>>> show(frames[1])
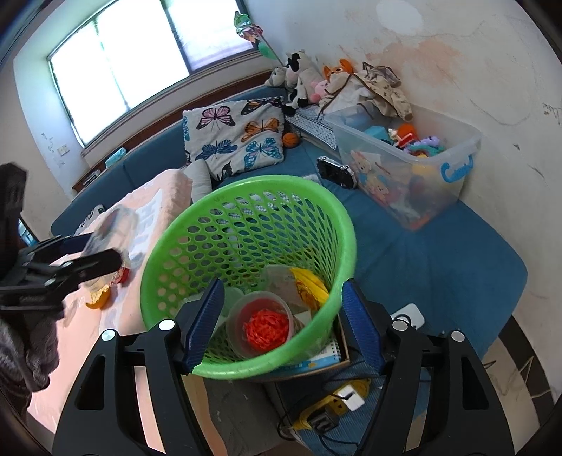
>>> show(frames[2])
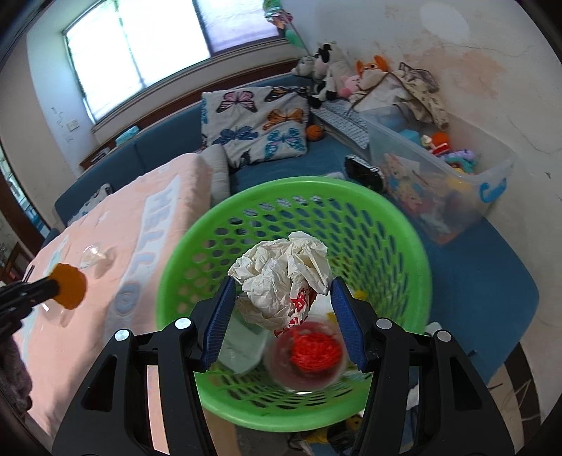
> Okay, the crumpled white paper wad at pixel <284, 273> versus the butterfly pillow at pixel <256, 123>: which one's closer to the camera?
the crumpled white paper wad
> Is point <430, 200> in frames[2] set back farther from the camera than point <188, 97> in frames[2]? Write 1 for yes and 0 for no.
0
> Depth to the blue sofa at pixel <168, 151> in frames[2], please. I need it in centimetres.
around 111.5 cm
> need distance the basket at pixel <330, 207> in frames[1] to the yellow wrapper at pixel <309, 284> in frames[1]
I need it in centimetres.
around 13.0 cm
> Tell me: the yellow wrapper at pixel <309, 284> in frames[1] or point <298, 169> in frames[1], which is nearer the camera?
the yellow wrapper at pixel <309, 284> in frames[1]
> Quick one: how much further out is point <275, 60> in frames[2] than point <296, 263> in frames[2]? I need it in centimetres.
around 136.6 cm
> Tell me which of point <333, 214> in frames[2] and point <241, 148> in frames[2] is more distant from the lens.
point <241, 148> in frames[2]
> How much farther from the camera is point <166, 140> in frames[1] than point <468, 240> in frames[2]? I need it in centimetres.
65.9 cm
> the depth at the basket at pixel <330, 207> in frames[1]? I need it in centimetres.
around 23.7 cm
